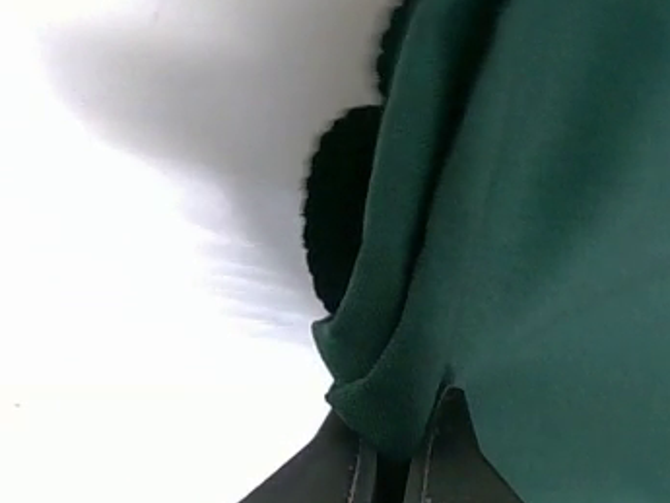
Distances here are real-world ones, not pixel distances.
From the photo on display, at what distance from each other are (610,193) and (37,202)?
12.0 centimetres

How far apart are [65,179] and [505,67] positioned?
82 millimetres

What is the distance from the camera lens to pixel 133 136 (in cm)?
14.0

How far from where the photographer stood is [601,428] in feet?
0.778

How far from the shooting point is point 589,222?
17.6cm

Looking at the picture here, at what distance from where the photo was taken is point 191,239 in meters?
0.159

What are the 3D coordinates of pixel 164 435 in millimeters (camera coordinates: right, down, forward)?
(-43, 47, 198)

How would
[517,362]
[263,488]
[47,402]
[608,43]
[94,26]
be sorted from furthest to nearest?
[517,362] > [47,402] > [608,43] > [94,26] > [263,488]

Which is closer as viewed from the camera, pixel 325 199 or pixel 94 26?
pixel 94 26

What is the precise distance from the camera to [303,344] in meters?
0.190

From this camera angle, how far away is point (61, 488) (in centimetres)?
20.1

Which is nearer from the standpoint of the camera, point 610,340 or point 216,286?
point 216,286

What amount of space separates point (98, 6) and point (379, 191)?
0.054m

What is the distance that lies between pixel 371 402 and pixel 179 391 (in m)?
0.076

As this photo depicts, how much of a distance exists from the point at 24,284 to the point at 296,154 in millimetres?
58

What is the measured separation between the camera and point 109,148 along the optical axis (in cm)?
14.1

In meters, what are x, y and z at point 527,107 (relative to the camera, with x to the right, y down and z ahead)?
(0.039, -0.029, 0.152)

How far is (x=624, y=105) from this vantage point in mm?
160

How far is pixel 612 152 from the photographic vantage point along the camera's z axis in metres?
0.165

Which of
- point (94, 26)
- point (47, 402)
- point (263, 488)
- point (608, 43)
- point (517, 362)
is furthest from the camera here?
point (517, 362)

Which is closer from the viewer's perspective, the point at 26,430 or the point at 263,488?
the point at 263,488

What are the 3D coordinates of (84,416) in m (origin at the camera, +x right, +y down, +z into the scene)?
(-0.059, 0.039, 0.186)

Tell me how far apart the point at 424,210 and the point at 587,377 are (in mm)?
104
